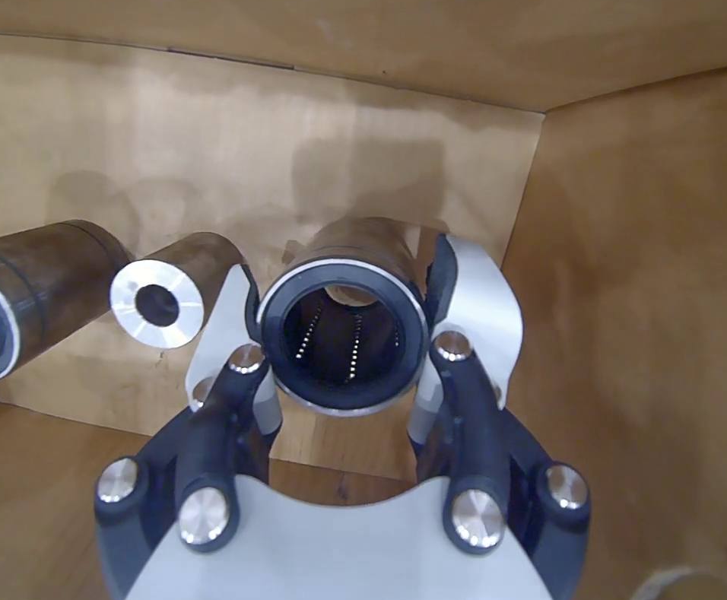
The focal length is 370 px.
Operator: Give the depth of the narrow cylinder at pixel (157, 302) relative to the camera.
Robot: 145 millimetres.
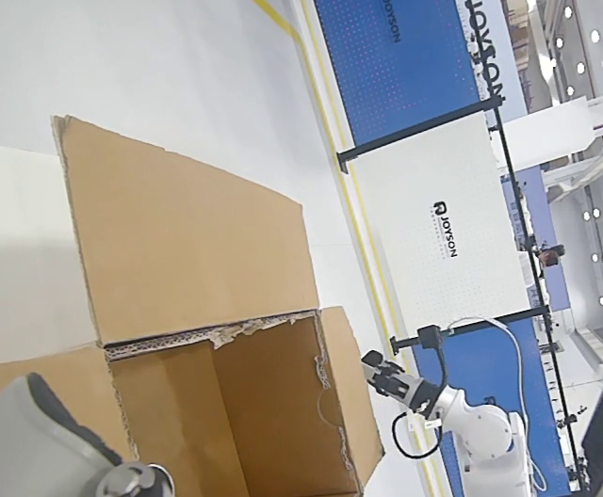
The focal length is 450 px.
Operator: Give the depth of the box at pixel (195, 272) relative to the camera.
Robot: 331 millimetres.
